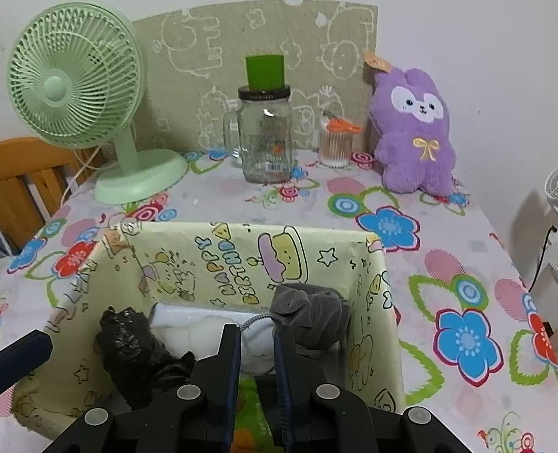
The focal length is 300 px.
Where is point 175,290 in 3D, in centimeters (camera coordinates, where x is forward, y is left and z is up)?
(23.0, 8.5, -5.2)

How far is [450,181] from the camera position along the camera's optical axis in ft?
1.35

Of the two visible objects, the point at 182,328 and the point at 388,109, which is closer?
the point at 182,328

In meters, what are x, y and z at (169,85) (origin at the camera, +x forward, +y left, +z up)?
(0.485, 0.196, 0.268)

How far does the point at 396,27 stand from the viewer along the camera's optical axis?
0.40 meters

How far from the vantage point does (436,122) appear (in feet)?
1.28

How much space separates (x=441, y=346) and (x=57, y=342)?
0.29 metres

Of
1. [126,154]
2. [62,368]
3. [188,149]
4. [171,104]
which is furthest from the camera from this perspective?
[188,149]

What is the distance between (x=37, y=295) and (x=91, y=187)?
26.4 centimetres

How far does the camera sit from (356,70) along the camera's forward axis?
0.46 meters

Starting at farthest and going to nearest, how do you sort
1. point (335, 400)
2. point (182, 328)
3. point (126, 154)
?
1. point (126, 154)
2. point (182, 328)
3. point (335, 400)

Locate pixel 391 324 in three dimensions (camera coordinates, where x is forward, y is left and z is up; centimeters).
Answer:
(13.4, -5.6, -4.7)

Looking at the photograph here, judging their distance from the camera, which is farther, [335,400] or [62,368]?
[62,368]

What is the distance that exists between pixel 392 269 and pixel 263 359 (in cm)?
16.9

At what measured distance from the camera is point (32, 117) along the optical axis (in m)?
0.29

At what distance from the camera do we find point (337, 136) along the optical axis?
44.8cm

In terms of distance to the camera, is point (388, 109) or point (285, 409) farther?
point (388, 109)

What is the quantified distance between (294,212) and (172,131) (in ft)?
1.07

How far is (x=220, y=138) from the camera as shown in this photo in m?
0.55

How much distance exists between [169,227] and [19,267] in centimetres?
32.0

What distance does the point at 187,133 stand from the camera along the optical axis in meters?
0.54

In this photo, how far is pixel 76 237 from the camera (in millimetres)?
356

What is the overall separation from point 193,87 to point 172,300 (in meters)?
0.41
